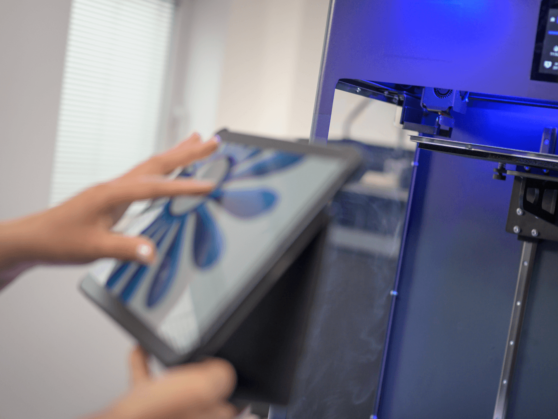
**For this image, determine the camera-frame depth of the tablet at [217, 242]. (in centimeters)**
I'd say 58.5 cm.

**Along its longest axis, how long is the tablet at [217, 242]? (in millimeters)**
Somewhere around 215 mm.

